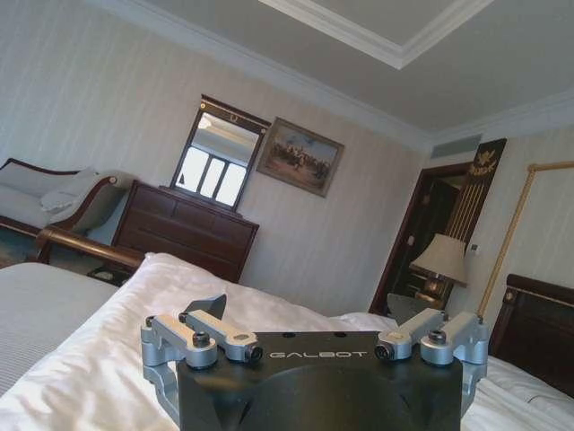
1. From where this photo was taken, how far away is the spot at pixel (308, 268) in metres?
about 3.87 metres
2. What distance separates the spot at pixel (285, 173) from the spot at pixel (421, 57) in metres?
about 1.69 metres
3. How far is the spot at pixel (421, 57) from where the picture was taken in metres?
about 2.65 metres
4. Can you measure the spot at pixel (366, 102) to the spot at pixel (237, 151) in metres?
about 1.48 metres
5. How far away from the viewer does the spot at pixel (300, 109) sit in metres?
about 3.76 metres
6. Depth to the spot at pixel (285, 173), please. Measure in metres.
about 3.76 metres
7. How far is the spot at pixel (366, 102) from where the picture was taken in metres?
about 3.79 metres
